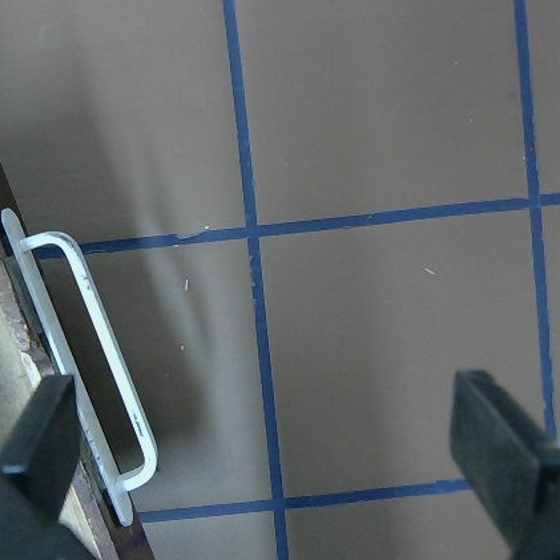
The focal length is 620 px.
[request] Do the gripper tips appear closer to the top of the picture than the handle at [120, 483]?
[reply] yes
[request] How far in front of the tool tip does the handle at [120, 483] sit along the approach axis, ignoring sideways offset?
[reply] about 19.4 centimetres
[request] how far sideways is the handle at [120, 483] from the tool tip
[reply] left by 7.6 centimetres
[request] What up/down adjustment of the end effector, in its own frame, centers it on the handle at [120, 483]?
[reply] down by 15.5 centimetres
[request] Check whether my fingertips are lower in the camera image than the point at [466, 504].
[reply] no
